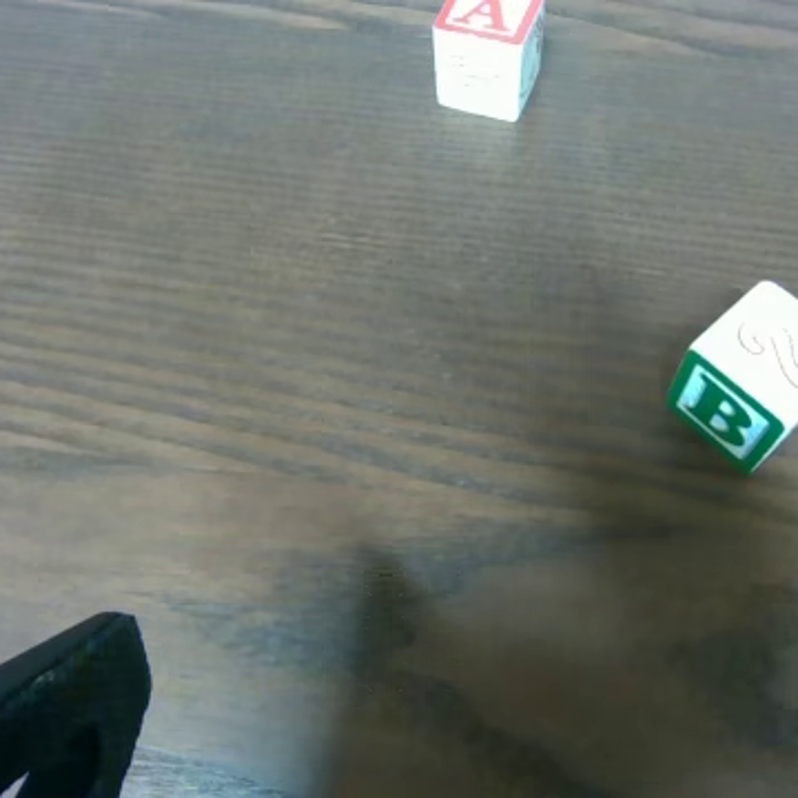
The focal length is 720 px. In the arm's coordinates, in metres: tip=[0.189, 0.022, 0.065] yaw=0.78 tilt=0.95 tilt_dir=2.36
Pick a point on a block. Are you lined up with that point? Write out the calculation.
Block: pixel (765, 364)
Spot straight below the gripper: (467, 709)
Gap right in the picture ≈ 0.071 m
Gap up in the picture ≈ 0.073 m
Picture right, in the arm's axes = (cos(yaw), sin(yaw)) = (cos(0.78), sin(0.78)) = (0.711, 0.703)
Picture up, in the arm's axes = (-sin(yaw), cos(yaw)) = (-0.703, 0.711)
Move = gap right · picture right + gap up · picture up = 0.071 · (0.711, 0.703) + 0.073 · (-0.703, 0.711) = (-0.001, 0.102) m
New position = tip + move = (0.189, 0.022) + (-0.001, 0.102) = (0.188, 0.124) m
Distance to move = √((-0.001)² + 0.102²) = 0.102 m
Lined up (within 0.02 m)? 0.102 ≥ 0.02, so no
